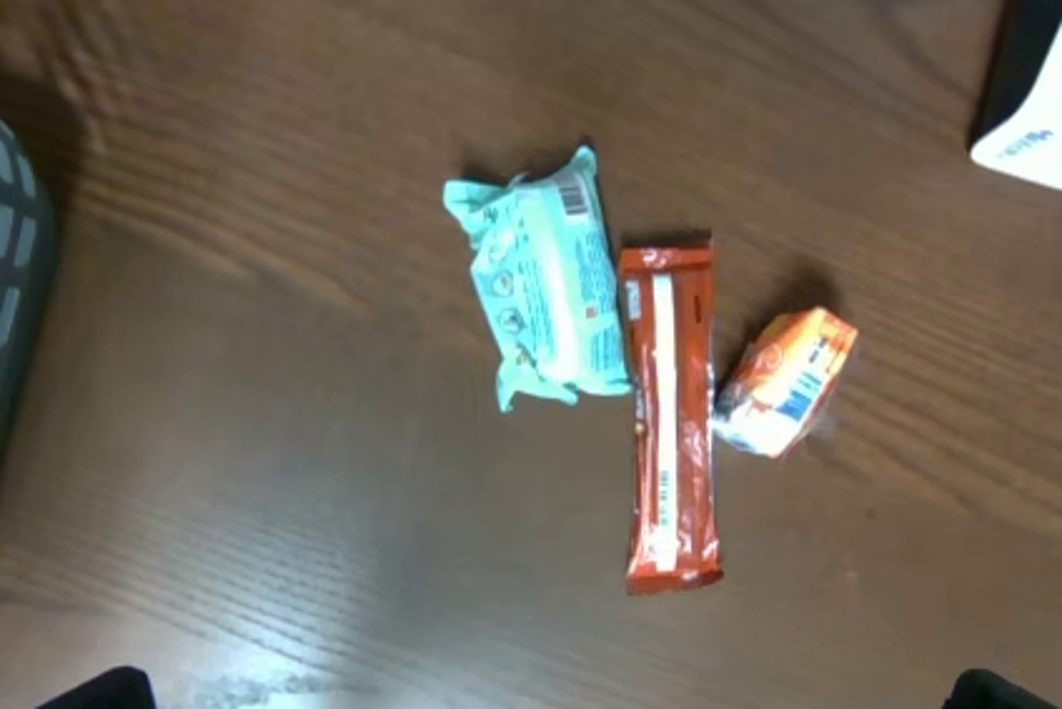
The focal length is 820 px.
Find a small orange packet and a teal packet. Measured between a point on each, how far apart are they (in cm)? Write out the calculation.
Small orange packet: pixel (670, 274), depth ≈ 41.2 cm
Teal packet: pixel (534, 226), depth ≈ 38.5 cm
Difference in the image plane ≈ 7.0 cm
Depth difference = 41.2 - 38.5 = 2.7 cm
Distance = √(difference in the image plane² + depth difference²) = √(7.0² + 2.7²) = 7.5 cm
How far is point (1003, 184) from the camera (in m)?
0.451
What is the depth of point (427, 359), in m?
0.421
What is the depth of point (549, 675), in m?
0.438
